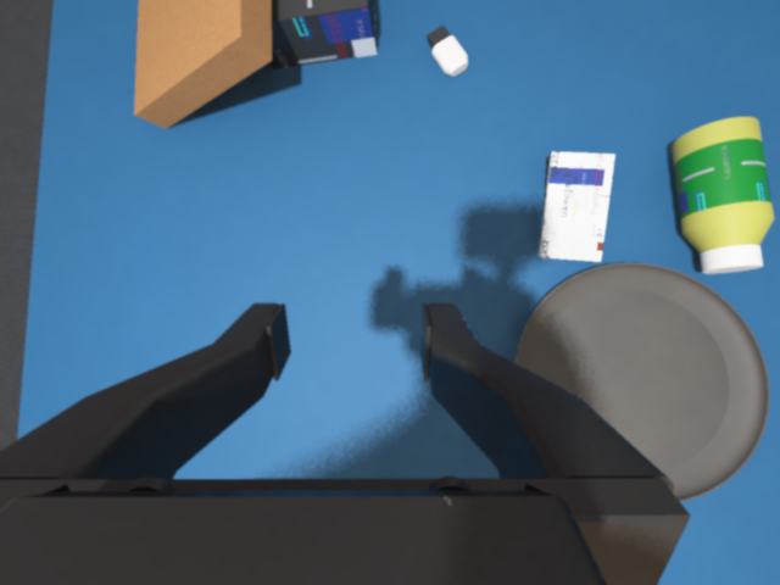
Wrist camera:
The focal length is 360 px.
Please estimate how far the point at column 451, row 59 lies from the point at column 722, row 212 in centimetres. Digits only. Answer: 22.7
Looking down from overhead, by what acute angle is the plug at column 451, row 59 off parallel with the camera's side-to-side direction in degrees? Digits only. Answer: 60
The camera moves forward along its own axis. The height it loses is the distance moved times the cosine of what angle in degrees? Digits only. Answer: 10
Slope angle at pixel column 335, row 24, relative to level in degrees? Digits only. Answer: 90
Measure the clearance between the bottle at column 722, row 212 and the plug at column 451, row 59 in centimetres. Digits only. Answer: 16.9
